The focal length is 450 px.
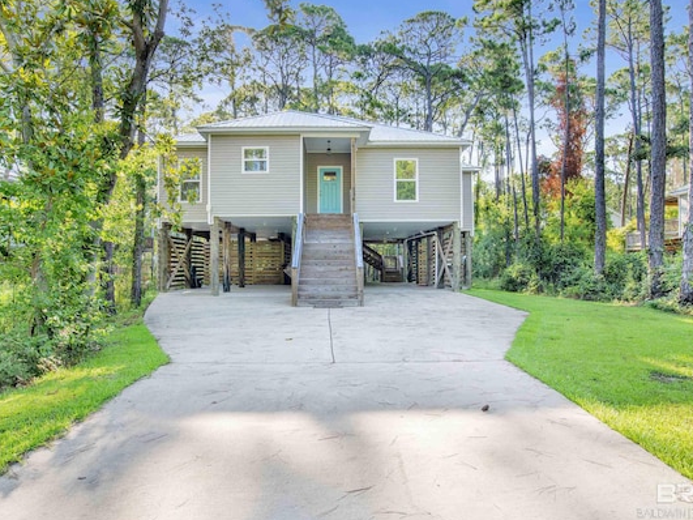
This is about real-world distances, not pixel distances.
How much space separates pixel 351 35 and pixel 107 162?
2417 centimetres

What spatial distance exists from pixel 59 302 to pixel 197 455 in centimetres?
411

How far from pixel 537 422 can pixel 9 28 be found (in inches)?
341

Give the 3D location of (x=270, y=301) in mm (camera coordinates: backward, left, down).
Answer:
(-11875, 2035, 1098)

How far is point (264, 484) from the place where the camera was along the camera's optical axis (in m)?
2.48

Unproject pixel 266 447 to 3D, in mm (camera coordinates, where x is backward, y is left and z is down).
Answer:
(-2963, 535, 1250)

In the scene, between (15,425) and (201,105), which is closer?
(15,425)

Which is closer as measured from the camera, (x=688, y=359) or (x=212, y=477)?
(x=212, y=477)

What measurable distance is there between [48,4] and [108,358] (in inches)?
229

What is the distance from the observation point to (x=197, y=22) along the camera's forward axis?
37.3ft

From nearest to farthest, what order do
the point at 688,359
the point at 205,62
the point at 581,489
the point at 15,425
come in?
the point at 581,489 < the point at 15,425 < the point at 688,359 < the point at 205,62

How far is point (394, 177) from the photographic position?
1483 centimetres

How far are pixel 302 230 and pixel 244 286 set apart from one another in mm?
5887

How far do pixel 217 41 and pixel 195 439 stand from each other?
10509 mm

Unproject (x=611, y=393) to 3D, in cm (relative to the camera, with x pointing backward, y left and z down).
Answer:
(-408, -234, 119)

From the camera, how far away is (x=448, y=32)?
26327mm

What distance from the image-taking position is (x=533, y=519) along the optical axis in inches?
85.3

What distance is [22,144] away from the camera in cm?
561

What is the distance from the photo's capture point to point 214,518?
7.07 feet

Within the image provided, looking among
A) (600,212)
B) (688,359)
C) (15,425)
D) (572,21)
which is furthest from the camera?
(572,21)

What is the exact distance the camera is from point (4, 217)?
5385mm

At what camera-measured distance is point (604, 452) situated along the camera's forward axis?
9.53 ft

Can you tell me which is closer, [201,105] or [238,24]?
[238,24]
